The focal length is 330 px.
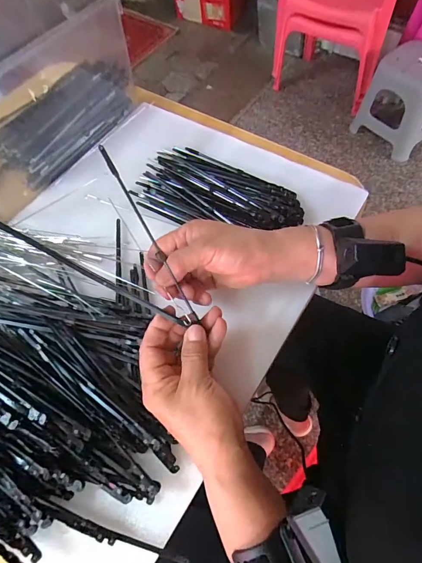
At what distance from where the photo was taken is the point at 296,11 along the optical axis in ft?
4.504

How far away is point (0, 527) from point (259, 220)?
36.9 centimetres

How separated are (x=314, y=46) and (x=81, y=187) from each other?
190.2cm

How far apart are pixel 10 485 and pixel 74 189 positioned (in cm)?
34.9

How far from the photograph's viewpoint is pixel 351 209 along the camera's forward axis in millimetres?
420

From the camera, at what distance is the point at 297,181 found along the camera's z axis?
0.442 meters

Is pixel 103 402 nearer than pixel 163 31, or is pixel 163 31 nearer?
pixel 103 402

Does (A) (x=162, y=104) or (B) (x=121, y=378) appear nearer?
(B) (x=121, y=378)

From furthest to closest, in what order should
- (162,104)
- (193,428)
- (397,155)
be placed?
1. (397,155)
2. (162,104)
3. (193,428)

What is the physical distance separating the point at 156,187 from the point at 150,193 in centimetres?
1.1

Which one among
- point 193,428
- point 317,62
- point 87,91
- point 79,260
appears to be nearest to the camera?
point 193,428

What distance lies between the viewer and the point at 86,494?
295 millimetres

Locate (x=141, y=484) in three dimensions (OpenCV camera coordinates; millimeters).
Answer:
(-56, 171, 276)

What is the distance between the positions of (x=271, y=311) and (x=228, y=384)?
92 millimetres

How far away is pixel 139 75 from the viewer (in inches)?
79.85

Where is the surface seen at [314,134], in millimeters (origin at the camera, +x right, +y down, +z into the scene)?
(504, -682, 1576)

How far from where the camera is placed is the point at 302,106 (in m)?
1.680

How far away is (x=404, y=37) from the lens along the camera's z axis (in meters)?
1.337

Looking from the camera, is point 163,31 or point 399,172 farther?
point 163,31

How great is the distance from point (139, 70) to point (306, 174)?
75.51 inches

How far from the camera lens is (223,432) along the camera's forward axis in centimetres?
25.9

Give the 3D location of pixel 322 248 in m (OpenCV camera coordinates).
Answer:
(0.112, -0.031, 0.321)

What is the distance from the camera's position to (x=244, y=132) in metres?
0.516
